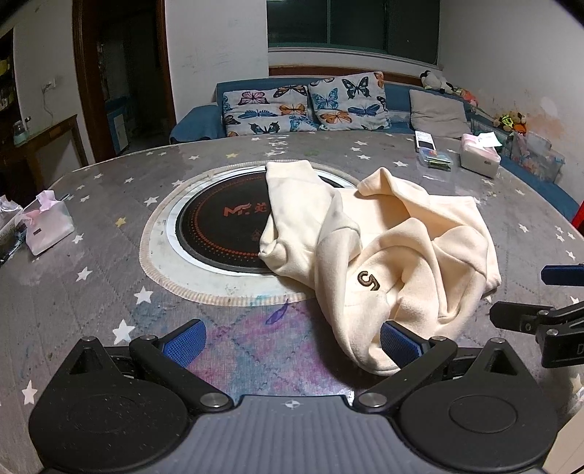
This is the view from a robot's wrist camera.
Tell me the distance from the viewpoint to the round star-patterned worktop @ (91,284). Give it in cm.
The round star-patterned worktop @ (91,284) sits about 23.7 centimeters away.

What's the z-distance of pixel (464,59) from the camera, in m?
I'd estimate 1.876 meters.

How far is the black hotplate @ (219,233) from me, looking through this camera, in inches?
Its depth is about 12.1 inches.

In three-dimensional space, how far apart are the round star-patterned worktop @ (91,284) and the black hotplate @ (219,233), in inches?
~6.4 inches

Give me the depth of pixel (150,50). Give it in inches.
Its depth is about 95.8 inches.

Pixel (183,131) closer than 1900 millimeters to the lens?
Yes

